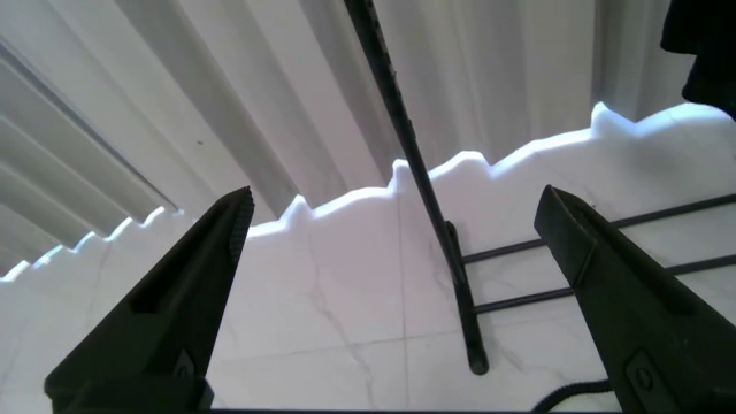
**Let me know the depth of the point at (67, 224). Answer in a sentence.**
The point at (67, 224) sits 145.4 centimeters from the camera.

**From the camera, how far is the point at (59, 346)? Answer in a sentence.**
The camera sees the point at (59, 346) at a depth of 123.1 centimeters.

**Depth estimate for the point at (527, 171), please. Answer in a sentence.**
From the lens, the point at (527, 171) is about 104.4 centimeters away.

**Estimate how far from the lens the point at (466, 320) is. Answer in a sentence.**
Looking through the camera, the point at (466, 320) is about 81.4 centimeters away.

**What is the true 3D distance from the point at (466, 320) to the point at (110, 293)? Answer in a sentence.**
From the point at (466, 320) to the point at (110, 293) it is 120.1 centimeters.

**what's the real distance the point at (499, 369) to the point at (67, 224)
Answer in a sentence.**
The point at (67, 224) lies at a distance from the point at (499, 369) of about 162.2 centimeters.

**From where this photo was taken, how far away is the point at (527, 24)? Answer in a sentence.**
The point at (527, 24) is at a depth of 86.7 centimeters.

